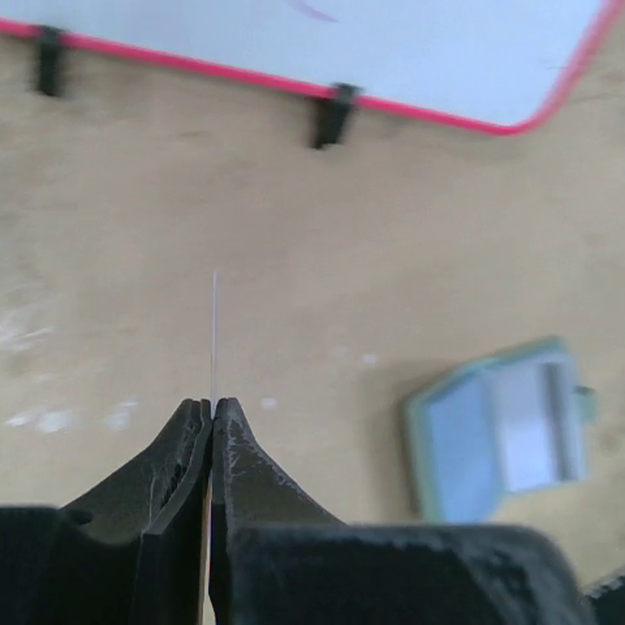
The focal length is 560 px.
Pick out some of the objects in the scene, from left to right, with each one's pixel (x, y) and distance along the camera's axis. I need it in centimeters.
black binder clip: [50, 46], 25.9 cm
black binder clip: [331, 113], 30.0 cm

